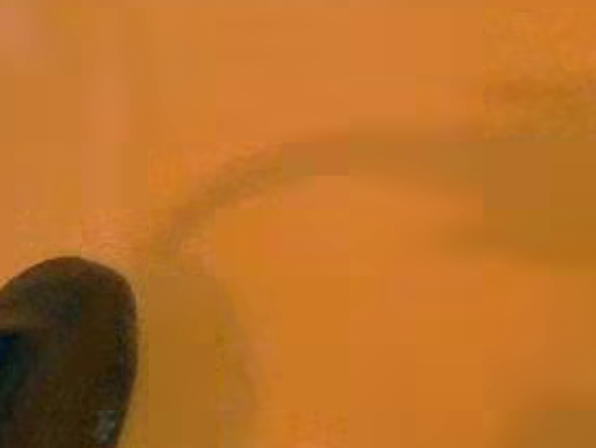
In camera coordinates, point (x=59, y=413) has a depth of 7.7cm.
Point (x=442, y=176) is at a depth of 10.7cm.
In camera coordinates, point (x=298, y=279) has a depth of 10.6cm.
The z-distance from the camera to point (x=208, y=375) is 10.1cm.
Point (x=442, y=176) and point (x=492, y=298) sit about 2.1cm from each other.
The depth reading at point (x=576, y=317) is 8.5cm.
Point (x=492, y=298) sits 9.2cm from the camera.
